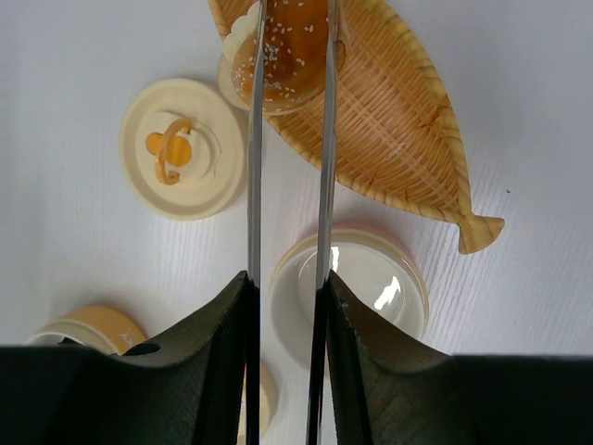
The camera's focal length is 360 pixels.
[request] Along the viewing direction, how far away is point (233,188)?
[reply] Maybe 29.5 cm.
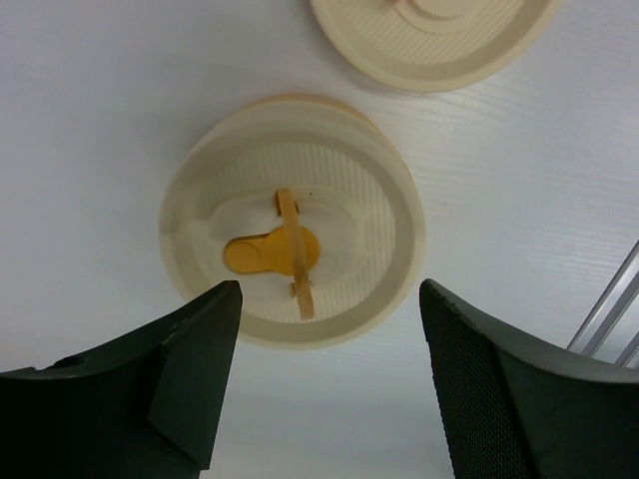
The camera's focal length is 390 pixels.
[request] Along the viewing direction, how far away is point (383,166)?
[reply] Maybe 15.2 cm.
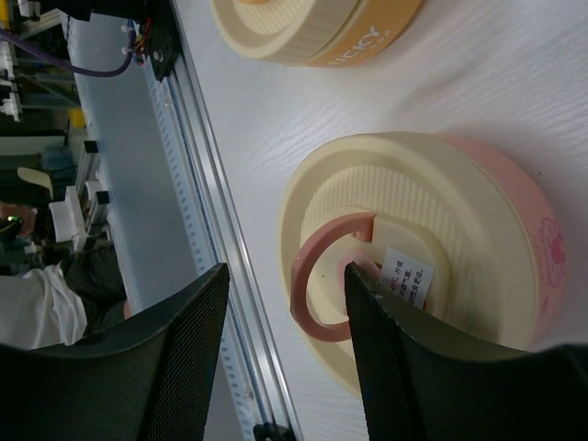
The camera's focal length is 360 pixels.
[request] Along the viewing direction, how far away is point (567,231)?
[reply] Maybe 14.0 cm.
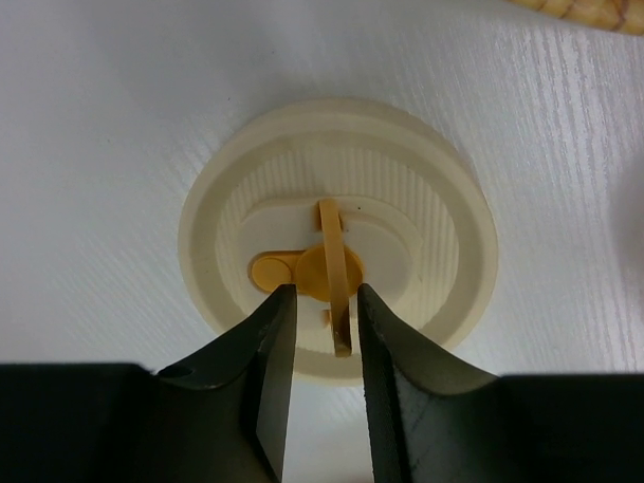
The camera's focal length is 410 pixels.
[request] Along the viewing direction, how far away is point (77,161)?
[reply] Maybe 15.6 cm.
